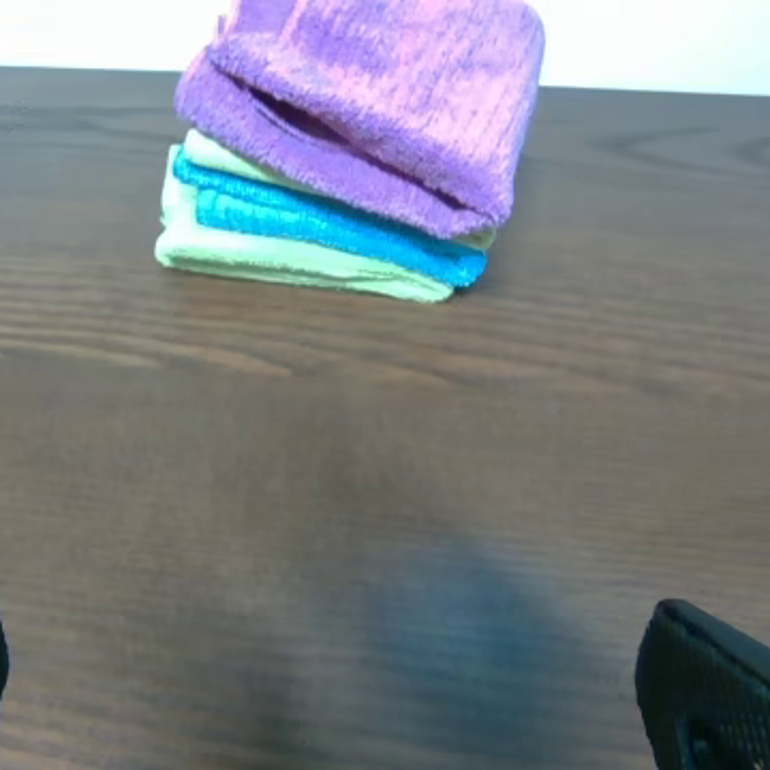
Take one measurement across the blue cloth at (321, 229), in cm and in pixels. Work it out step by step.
Real size ≈ 14.2 cm
Opposite edges: (200, 191), (475, 278)
Size in pixels = √((475 - 200)² + (278 - 191)²) = 288 px
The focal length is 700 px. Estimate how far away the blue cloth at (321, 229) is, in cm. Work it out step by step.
Distance from the camera = focal length · real size / size in pixels = 700 · 14.2 / 288 = 34.5 cm
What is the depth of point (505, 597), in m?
0.244
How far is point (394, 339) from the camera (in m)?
0.341
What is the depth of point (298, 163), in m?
0.308
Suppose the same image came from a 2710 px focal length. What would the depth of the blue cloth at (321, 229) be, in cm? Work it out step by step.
Distance from the camera = focal length · real size / size in pixels = 2710 · 14.2 / 288 = 133.6 cm
